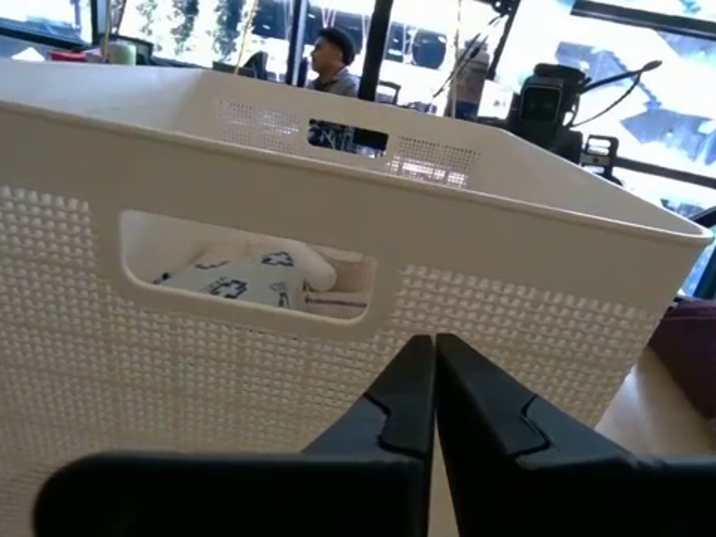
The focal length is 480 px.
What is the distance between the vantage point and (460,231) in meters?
0.142

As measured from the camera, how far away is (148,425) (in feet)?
0.605

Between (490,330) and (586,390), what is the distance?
0.043 meters

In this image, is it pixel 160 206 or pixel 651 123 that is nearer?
pixel 160 206

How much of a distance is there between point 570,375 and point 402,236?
0.076 meters

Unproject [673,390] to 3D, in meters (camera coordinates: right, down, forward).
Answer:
(0.341, 0.132, 0.502)

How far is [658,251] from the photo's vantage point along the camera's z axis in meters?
0.139

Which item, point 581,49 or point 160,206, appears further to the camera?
point 581,49

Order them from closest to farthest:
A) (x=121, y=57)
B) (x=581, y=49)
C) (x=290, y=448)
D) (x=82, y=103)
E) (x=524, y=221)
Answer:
(x=524, y=221) → (x=290, y=448) → (x=82, y=103) → (x=121, y=57) → (x=581, y=49)

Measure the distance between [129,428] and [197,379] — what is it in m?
0.039

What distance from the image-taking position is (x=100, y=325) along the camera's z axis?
168 millimetres

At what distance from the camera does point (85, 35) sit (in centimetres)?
363.9

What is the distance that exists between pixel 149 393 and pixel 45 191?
7.7cm

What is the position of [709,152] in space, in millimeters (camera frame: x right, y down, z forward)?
(2256, -742, 2979)

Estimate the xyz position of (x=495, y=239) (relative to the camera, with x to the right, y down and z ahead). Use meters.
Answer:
(0.041, -0.009, 0.141)

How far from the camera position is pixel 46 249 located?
6.21 inches

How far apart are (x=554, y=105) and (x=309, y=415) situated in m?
0.520

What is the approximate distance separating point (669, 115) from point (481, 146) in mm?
3238

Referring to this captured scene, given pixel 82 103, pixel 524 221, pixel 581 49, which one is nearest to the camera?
pixel 524 221

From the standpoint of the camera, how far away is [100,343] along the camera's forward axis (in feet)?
0.561

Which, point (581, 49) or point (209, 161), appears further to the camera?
point (581, 49)

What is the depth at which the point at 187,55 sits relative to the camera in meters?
3.351

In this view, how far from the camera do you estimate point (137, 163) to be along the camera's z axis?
0.467ft
